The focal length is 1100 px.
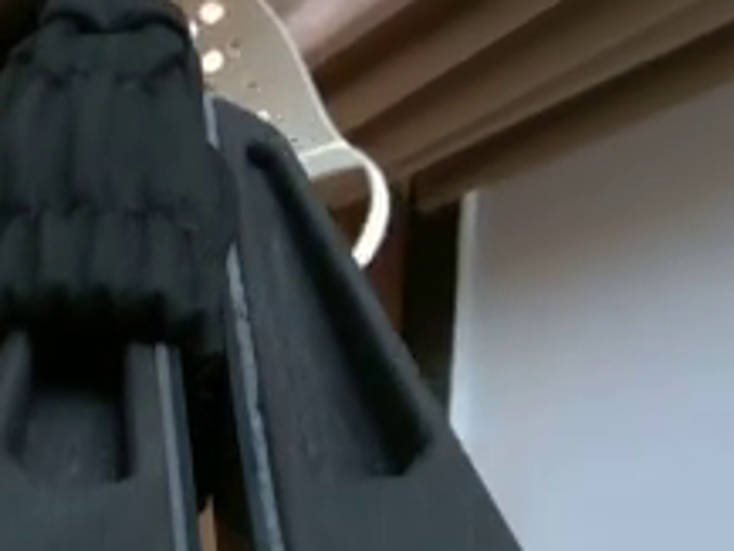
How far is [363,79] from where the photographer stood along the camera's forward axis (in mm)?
1106

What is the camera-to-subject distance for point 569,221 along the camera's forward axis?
1.191 m

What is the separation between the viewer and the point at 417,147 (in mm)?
1172

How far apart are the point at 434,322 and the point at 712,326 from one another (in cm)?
33.5

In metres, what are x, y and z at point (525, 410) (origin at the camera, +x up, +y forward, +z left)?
(-0.130, 1.160, -0.147)

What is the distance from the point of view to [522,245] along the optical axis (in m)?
1.234

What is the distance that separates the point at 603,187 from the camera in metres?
1.167

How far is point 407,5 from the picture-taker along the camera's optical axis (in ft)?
3.272

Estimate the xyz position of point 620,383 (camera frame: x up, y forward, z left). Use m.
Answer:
(-0.095, 1.082, -0.217)

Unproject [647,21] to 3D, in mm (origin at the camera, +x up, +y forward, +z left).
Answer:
(200, 927, -213)

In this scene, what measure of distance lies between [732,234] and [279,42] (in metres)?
0.424

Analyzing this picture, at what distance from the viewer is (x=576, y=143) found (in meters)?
1.198

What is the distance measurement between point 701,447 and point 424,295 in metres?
0.392

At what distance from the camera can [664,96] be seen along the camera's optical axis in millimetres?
1105

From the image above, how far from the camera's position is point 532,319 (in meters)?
1.191
